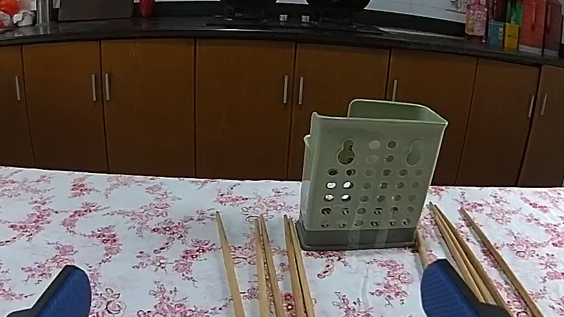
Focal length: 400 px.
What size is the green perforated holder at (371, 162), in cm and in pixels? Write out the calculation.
Actual size ≈ 15.1 cm
Edge pixels: (366, 247), (378, 101)
Size in pixels = sqrt((378 - 366)^2 + (247 - 101)^2) = 146 px
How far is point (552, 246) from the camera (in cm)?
38.6
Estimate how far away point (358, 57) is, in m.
1.457
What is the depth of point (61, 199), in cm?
44.9
